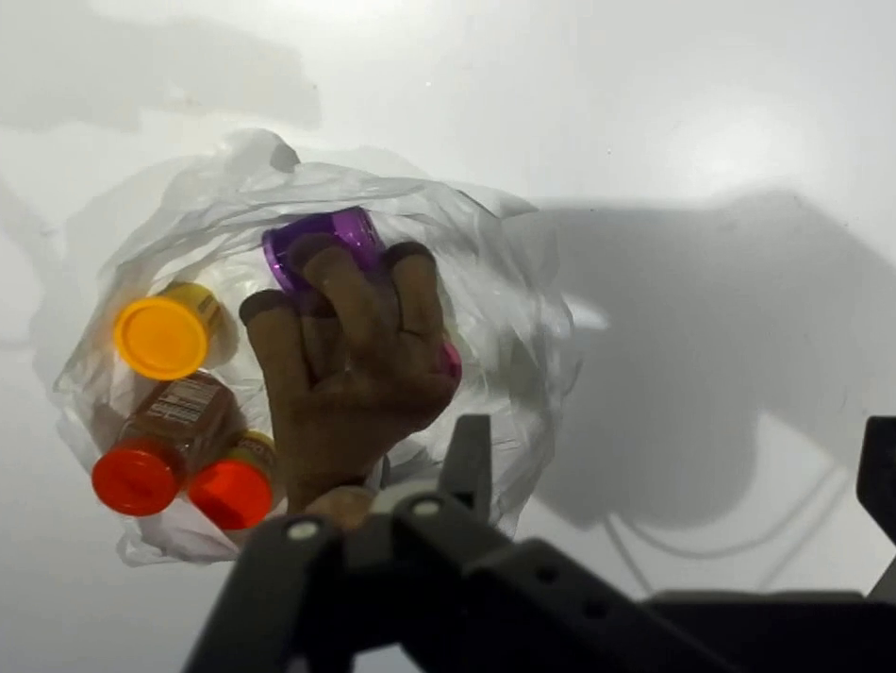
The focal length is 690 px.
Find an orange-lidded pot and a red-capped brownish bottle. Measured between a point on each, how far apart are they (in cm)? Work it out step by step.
Orange-lidded pot: at (160, 337), depth ≈ 40.8 cm
Red-capped brownish bottle: at (183, 416), depth ≈ 41.6 cm
Offset in the image plane ≈ 4.8 cm
Depth offset = 41.6 - 40.8 = 0.8 cm
Total distance = √(offset in the image plane² + depth offset²) = √(4.8² + 0.8²) = 4.9 cm
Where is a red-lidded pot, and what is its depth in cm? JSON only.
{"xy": [230, 493], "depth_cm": 44.8}
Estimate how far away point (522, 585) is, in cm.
8.9
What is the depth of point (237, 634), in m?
0.086
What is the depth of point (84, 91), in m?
0.402
